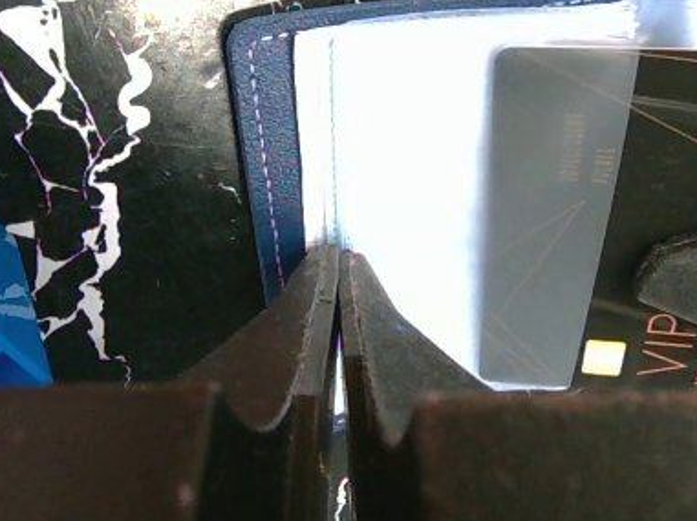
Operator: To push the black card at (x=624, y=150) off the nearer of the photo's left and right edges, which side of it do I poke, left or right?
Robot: Left.
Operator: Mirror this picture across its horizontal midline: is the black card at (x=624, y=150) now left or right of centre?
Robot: Right.
